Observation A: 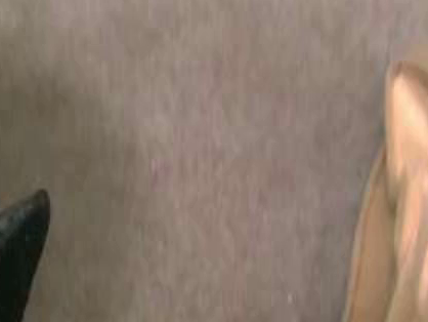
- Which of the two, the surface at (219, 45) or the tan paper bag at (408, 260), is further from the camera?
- the surface at (219, 45)
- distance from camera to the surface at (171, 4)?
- about 15.7 inches
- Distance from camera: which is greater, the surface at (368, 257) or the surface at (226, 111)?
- the surface at (226, 111)
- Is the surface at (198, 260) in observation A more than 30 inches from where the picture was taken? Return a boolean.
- false
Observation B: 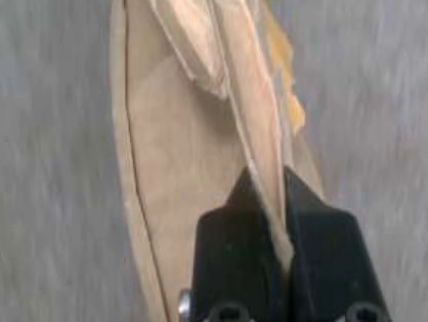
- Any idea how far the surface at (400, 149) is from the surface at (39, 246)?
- about 5.7 inches
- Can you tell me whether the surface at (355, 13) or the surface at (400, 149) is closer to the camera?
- the surface at (400, 149)
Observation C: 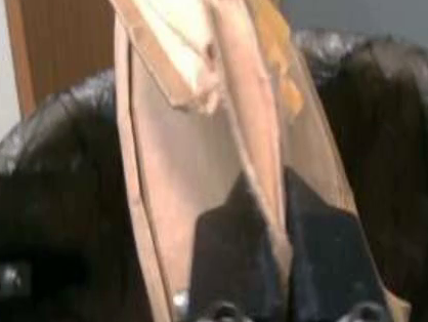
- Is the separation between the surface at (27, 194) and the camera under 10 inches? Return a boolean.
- true
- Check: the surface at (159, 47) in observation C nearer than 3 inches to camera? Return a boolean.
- false
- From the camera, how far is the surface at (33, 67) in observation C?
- about 10.7 inches
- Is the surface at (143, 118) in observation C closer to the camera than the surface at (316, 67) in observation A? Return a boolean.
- true
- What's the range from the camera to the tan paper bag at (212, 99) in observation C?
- about 5.1 inches
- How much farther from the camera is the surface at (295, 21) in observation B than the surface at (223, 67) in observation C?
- 4.2 inches
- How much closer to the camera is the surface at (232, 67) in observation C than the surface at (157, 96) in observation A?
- 9.0 inches
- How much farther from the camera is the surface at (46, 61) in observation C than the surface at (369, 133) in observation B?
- 2.9 inches
